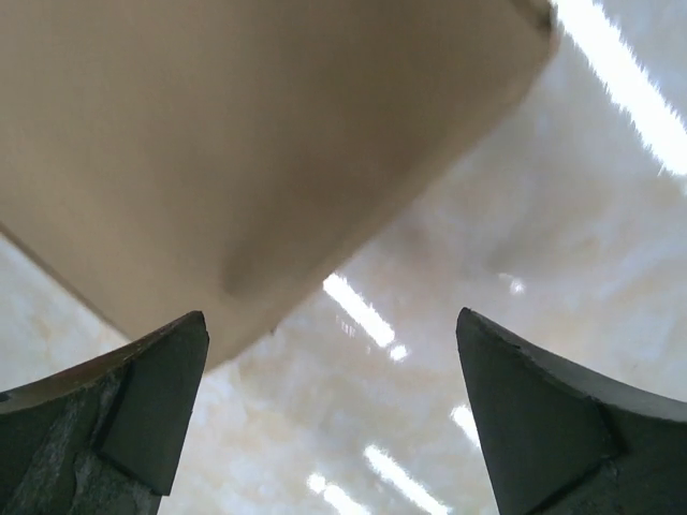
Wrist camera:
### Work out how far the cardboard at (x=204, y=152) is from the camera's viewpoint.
15.8 cm

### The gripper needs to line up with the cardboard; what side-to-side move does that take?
4.9 cm left

